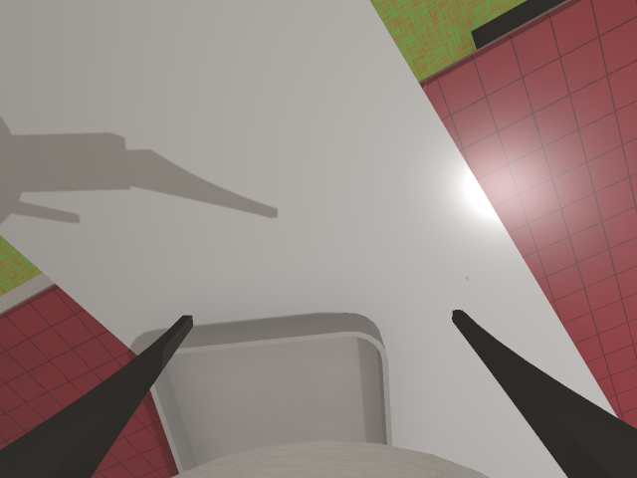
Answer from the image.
Camera-to-tray at (274,386) range?
Answer:
0.245 meters, roughly.
Camera-to-spot at pixel (626,251) range?
Answer:
0.218 meters, roughly.
Camera-to-spot at pixel (277,248) range?
Answer:
0.213 meters, roughly.
Camera-to-spot at pixel (56,371) range?
Answer:
0.243 meters, roughly.
Camera-to-spot at pixel (212,178) range?
Answer:
0.197 meters, roughly.
Camera-to-spot at pixel (228,24) range?
Answer:
0.172 meters, roughly.
